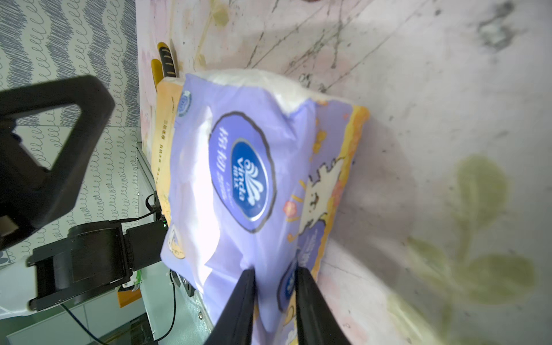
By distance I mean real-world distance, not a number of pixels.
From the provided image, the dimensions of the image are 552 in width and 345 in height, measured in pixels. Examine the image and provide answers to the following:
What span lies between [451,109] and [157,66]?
1.097ft

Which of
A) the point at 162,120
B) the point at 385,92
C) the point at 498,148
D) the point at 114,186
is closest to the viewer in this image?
the point at 498,148

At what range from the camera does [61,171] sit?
97 mm

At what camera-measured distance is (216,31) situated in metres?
0.183

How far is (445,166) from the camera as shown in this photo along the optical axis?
0.076 metres

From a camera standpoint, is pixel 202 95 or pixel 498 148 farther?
pixel 202 95

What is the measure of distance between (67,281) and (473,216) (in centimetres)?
38.3

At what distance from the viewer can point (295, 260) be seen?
0.076 metres

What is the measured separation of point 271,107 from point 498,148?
79mm

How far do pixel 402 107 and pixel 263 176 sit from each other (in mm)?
68

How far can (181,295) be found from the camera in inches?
13.25

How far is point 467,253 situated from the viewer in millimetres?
75

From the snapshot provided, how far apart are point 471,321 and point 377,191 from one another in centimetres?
5.7

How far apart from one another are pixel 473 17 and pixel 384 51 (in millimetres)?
28

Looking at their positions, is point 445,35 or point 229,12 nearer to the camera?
point 445,35

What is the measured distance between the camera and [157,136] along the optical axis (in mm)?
169

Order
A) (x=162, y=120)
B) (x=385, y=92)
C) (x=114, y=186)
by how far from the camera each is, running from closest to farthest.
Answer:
(x=385, y=92) < (x=162, y=120) < (x=114, y=186)

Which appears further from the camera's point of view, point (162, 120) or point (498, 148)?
point (162, 120)

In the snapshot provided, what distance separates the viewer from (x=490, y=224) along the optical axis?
6.9cm

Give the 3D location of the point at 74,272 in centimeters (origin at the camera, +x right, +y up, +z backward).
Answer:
(-24.8, -12.1, -24.1)

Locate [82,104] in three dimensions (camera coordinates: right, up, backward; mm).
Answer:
(-91, 29, -92)

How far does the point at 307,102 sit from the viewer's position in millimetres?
60

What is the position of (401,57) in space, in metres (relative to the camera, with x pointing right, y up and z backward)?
(0.055, 0.044, -0.083)
